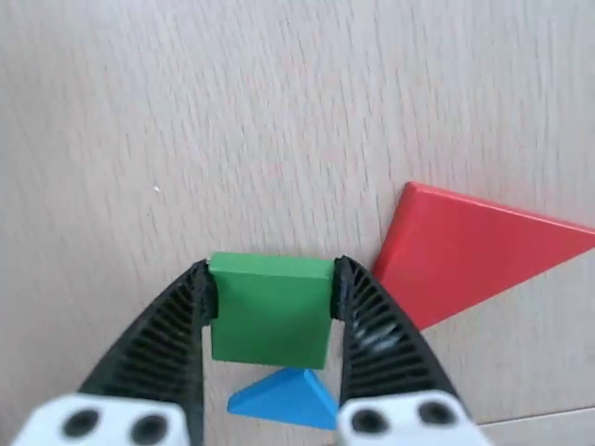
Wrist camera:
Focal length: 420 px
Q1. After a horizontal flip of the picture, which one should I tell a viewer is the rightmost, the small blue triangle at x=284, y=399 or the red triangle at x=465, y=252?
A1. The small blue triangle.

Q2. Spin the picture half a turn in its own plane. Which side of the red triangle at x=465, y=252 is the small blue triangle at x=284, y=399 on then, left or right?
A2. Right.

Q3. When a scanner sweeps this picture from top to bottom, does it reach the small blue triangle at x=284, y=399 later than the green square?
A3. Yes.

